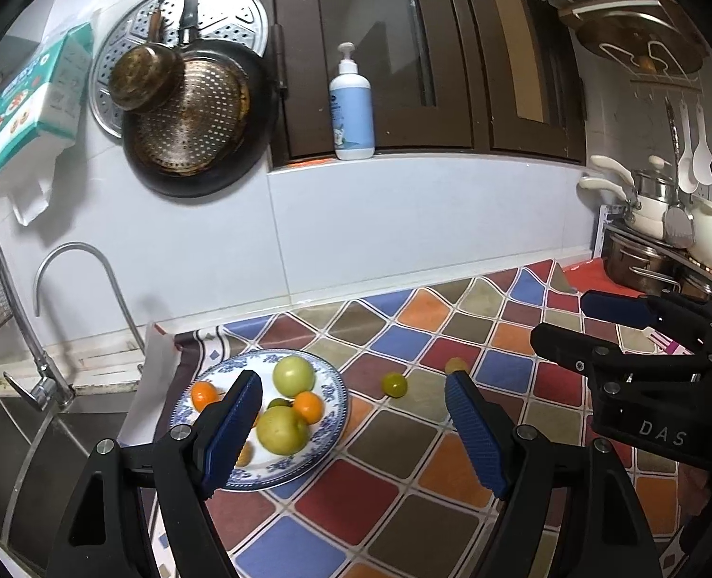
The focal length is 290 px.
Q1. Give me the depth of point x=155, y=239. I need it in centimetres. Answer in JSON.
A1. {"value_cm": 34.9}

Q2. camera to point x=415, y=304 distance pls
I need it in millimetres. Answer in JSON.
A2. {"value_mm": 445}

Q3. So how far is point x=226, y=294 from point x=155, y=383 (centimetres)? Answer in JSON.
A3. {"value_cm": 17.3}

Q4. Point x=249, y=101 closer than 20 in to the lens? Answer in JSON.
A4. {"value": true}

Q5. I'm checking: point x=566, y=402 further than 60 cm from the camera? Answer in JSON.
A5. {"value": false}

